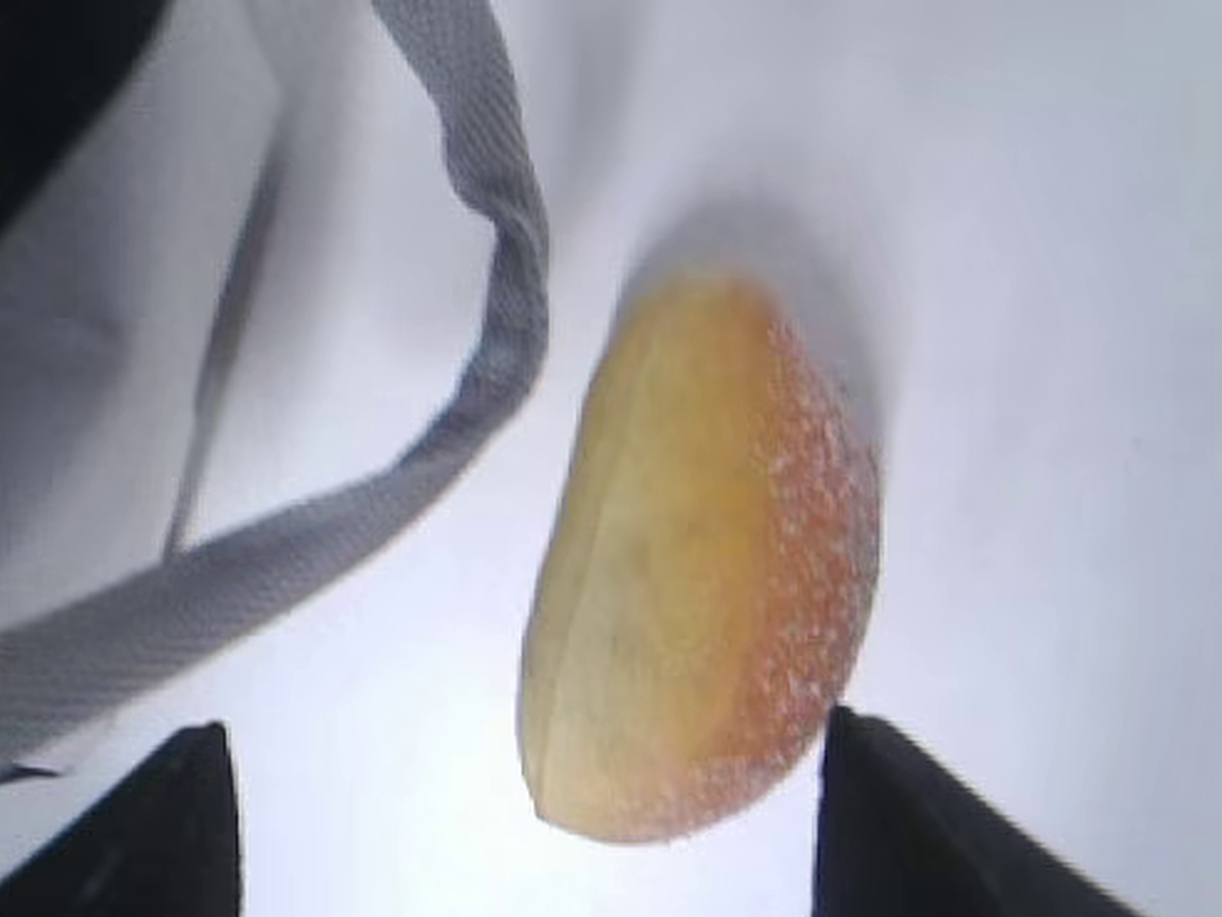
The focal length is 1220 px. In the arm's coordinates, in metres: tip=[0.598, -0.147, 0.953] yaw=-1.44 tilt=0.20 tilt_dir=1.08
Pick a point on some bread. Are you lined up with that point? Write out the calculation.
Bread: pixel (704, 560)
Going straight down, the gripper lands at: (607, 521)
Offset right in the image ≈ 0.017 m
Offset up in the image ≈ -0.005 m
Image right, in the arm's axes = (cos(yaw), sin(yaw)) = (cos(-1.44), sin(-1.44)) = (0.130, -0.991)
Image up, in the arm's axes = (-sin(yaw), cos(yaw)) = (0.991, 0.130)
Move = offset right · image right + offset up · image up = 0.017 · (0.130, -0.991) + (-0.005) · (0.991, 0.130) = (-0.003, -0.017) m
Target = tip + move = (0.598, -0.147) + (-0.003, -0.017) = (0.595, -0.164) m
Length of the move = √((-0.003)² + (-0.017)²) = 0.017 m
Lined up (within 0.02 m)? 0.017 < 0.02, so yes
